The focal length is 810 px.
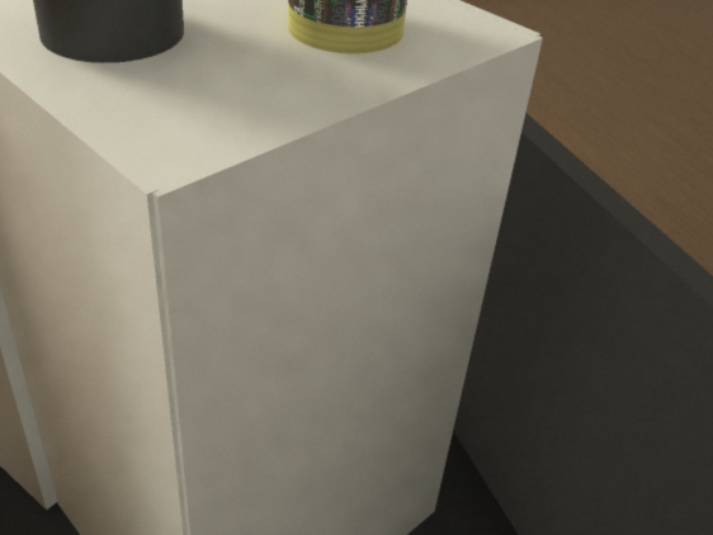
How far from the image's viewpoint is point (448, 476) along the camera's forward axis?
78.5 centimetres

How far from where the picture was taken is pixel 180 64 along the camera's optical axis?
403 mm

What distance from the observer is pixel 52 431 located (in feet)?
2.04

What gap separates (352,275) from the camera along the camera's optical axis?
0.45 metres

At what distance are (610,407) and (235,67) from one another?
13.98 inches

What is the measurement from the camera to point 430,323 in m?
0.55

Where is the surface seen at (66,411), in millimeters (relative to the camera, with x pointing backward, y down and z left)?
(-560, 101, 203)

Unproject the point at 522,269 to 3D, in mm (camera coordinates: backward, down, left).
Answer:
(-644, 1, -131)

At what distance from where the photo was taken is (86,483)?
1.982ft

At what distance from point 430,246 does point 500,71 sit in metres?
0.11

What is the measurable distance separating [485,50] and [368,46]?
2.59 inches

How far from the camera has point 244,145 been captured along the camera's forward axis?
34.8 cm

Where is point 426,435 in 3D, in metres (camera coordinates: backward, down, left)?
(-0.644, 0.133, -0.056)

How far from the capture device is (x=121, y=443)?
1.599 ft

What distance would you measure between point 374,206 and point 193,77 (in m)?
0.11

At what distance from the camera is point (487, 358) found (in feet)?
2.39
